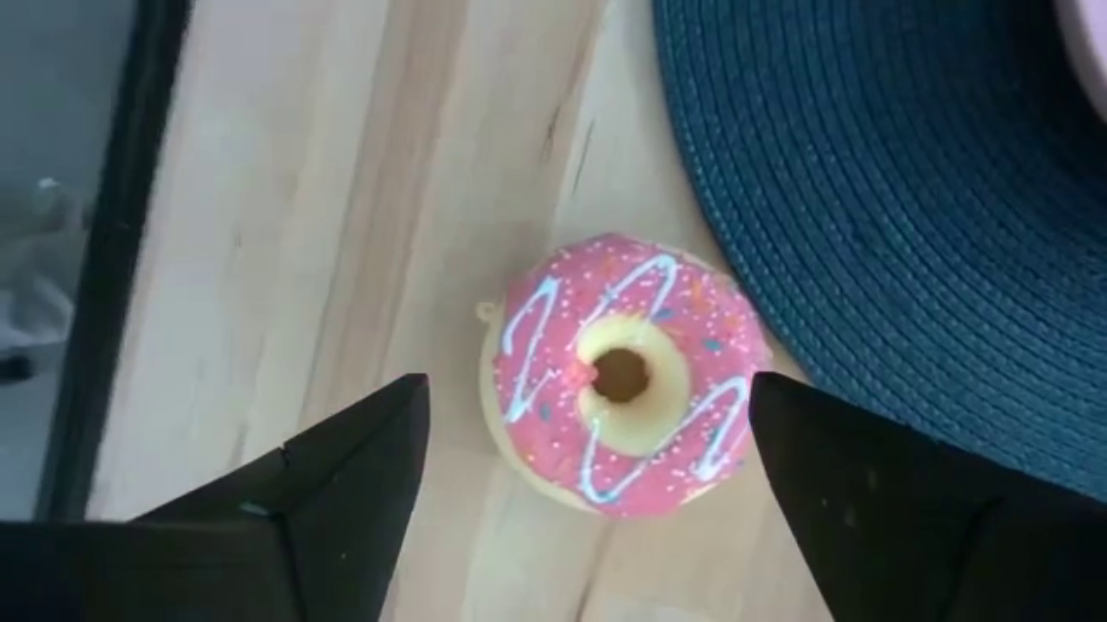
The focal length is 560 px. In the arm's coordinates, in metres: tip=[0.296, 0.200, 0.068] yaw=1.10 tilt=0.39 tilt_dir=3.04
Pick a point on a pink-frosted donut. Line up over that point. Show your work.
Pink-frosted donut: at (618, 375)
Going straight down, the gripper lands at: (616, 371)
Offset right in the image: about 0.001 m
Offset up in the image: about -0.002 m
Image right, in the arm's axes = (cos(yaw), sin(yaw)) = (cos(1.10), sin(1.10)) = (0.454, 0.891)
Image up, in the arm's axes = (-sin(yaw), cos(yaw)) = (-0.891, 0.454)
Move = offset right * image right + offset up * image up = 0.001 * (0.454, 0.891) + (-0.002) * (-0.891, 0.454) = (0.002, 0.000) m
Goal = tip + move = (0.296, 0.200) + (0.002, 0.000) = (0.298, 0.200) m
Distance to move = sqrt(0.002^2 + 0.000^2) = 0.002 m
Lined up to begin with (within 0.02 m)? 0.002 < 0.02, so yes
